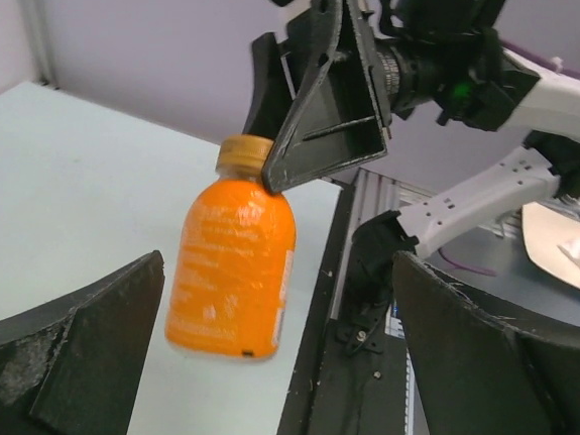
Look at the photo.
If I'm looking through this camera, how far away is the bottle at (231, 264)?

approximately 18.9 centimeters

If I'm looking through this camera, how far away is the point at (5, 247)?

approximately 53.9 centimeters

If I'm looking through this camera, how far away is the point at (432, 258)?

approximately 70.7 centimeters

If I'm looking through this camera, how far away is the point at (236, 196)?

approximately 19.8 centimeters

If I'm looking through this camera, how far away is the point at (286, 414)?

approximately 47.3 centimeters

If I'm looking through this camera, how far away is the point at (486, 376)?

approximately 8.4 centimeters

